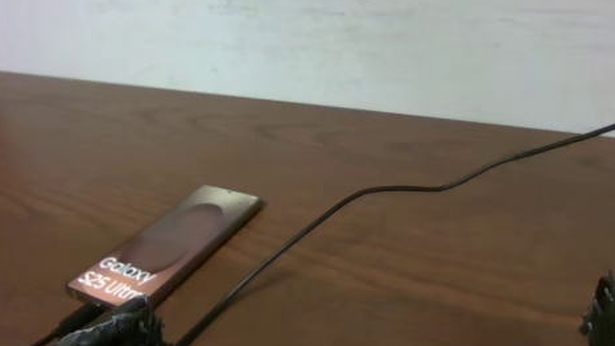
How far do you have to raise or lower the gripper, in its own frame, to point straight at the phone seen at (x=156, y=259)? down by 0.143 meters
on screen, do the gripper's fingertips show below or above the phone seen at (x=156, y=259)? below
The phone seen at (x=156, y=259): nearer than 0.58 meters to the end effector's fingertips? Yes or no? yes
